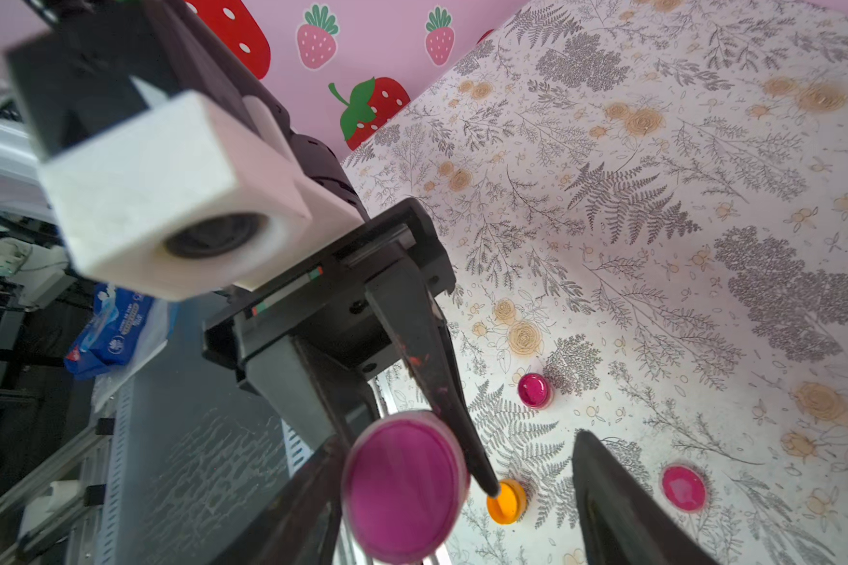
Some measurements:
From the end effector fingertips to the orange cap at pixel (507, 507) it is 27 cm.
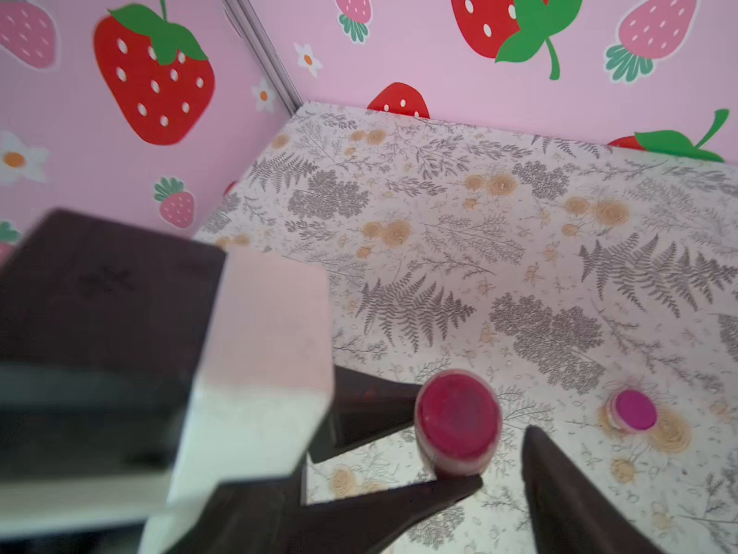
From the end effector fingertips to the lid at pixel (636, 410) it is 28 cm.
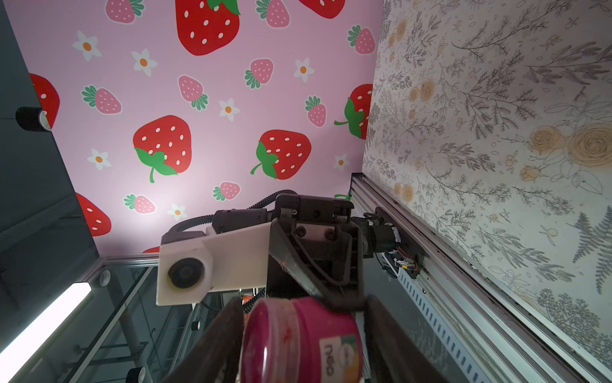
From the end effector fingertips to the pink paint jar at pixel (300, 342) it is 2 cm.
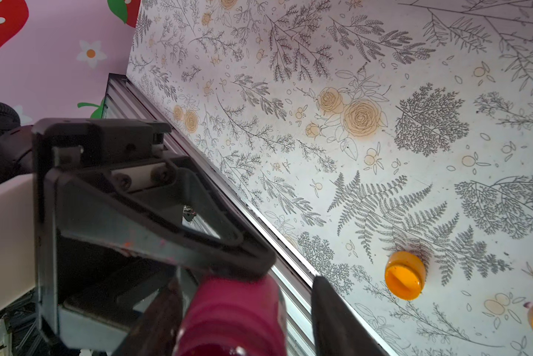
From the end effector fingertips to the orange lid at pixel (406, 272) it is 21 cm.
